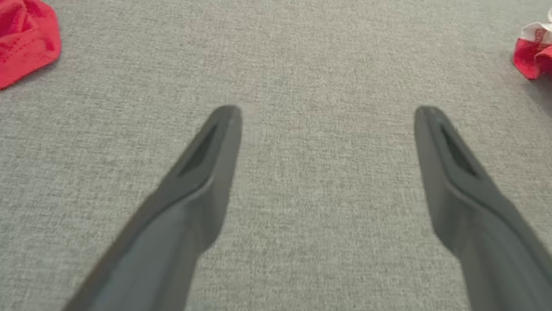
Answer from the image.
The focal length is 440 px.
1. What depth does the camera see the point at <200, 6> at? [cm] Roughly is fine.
27 cm
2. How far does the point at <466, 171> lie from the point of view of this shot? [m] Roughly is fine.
0.08 m
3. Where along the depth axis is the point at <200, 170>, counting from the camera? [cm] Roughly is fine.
9 cm
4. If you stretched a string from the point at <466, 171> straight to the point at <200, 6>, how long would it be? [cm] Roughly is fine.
23 cm
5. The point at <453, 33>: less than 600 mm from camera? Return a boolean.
true
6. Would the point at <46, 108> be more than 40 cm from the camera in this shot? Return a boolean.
false
